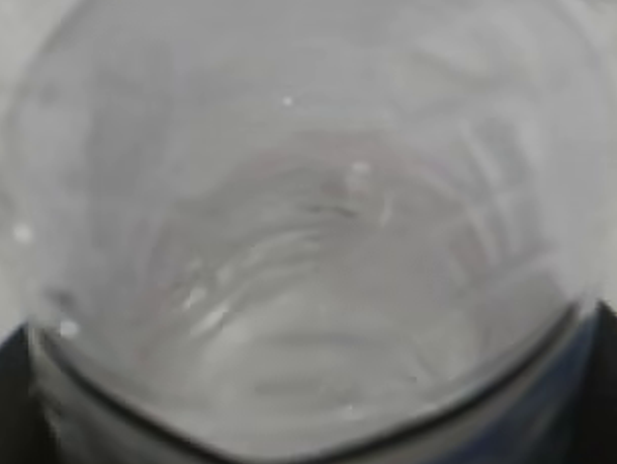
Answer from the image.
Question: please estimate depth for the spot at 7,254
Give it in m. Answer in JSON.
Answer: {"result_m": 0.268}

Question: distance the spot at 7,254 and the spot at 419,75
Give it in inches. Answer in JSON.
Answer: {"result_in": 6.5}

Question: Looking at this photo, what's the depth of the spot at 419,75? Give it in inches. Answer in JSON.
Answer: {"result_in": 14.2}

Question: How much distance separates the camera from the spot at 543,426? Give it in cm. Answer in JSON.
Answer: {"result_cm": 10.3}

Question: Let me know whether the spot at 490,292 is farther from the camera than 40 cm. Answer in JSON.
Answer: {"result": false}

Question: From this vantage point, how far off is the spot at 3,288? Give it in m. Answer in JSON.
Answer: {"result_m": 0.258}

